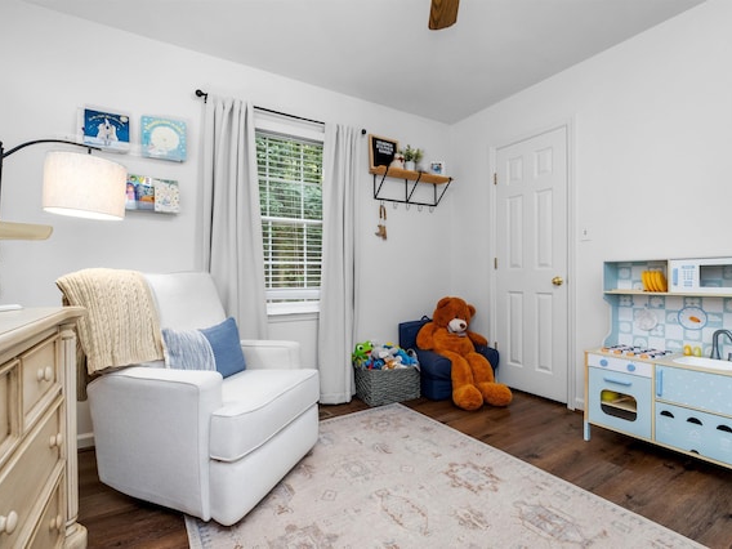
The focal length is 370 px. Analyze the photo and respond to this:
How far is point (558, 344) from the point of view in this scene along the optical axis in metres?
2.92

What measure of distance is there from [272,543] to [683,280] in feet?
7.90

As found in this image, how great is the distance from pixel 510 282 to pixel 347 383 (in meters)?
1.64

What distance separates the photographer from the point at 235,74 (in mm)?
2728

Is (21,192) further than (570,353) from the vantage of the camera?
No

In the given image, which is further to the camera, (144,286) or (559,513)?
(144,286)

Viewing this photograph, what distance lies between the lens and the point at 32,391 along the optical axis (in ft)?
2.95

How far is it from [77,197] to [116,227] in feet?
2.69

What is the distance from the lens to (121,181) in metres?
1.72

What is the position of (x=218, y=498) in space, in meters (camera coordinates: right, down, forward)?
(-0.58, 0.87, 1.46)

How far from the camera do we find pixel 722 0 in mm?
2053

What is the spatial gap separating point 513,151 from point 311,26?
1902mm

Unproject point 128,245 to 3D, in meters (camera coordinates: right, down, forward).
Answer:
(-1.49, -0.18, 2.35)

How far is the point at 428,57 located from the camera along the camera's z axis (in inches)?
104

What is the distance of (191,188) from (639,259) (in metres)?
2.90

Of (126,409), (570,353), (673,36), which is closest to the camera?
(126,409)

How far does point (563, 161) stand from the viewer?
2.85 m

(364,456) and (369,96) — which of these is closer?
(364,456)

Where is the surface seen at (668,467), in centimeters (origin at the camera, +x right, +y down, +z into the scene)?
(157, 100, 195)

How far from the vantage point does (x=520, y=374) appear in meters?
3.21

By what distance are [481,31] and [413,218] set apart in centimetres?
161

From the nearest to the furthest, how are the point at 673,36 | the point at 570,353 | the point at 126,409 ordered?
the point at 126,409 → the point at 673,36 → the point at 570,353

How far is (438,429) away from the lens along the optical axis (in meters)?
2.41
